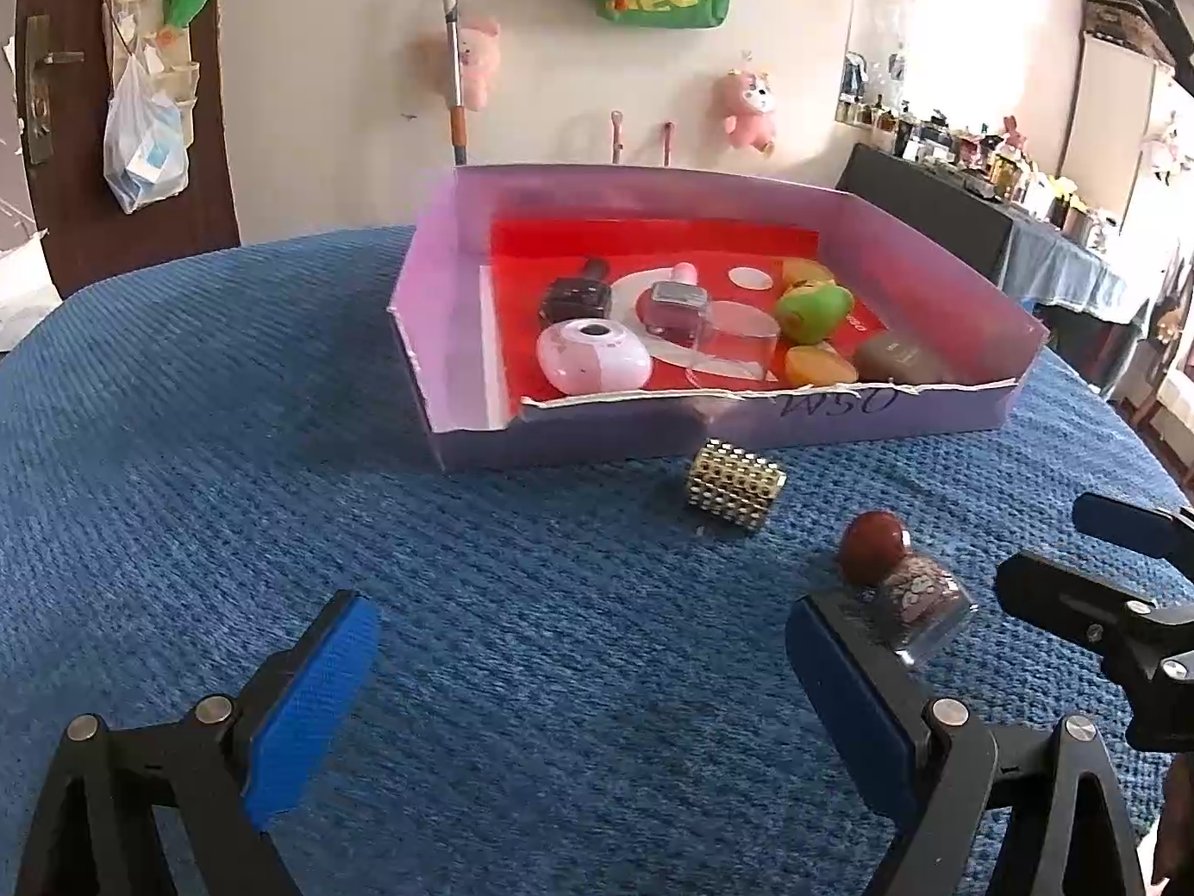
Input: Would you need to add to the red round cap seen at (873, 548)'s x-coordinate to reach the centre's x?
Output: No.
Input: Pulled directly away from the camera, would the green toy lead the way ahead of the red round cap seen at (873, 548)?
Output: Yes.
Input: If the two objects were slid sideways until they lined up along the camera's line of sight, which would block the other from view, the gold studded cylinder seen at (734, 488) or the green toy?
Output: The gold studded cylinder.
